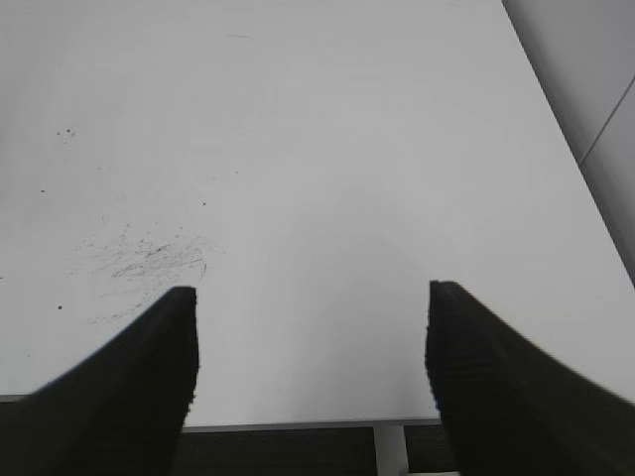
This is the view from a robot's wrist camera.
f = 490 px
- Is the point at (x=403, y=141) out past 26cm from the camera?
- yes
- Which is farther out, the point at (x=506, y=297) or the point at (x=226, y=417)?
- The point at (x=506, y=297).
- Tell me the distance between the camera and the point at (x=75, y=318). (Unit: cm)
- It's roughly 37.2cm from the lens.
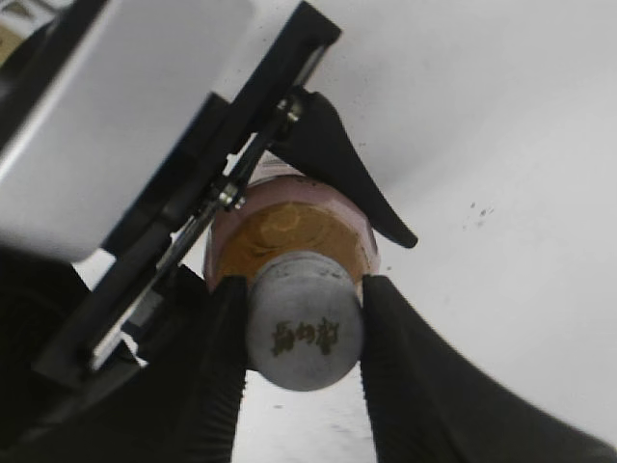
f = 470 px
- Is the point at (x=415, y=183) out past 10cm from the camera?
- yes
- Which is farther out, the point at (x=218, y=156) or the point at (x=493, y=77)?
- The point at (x=493, y=77).
- Tell me the distance between the camera and the point at (x=462, y=309). (Unit: cm)
- It's roughly 35.1cm from the lens.
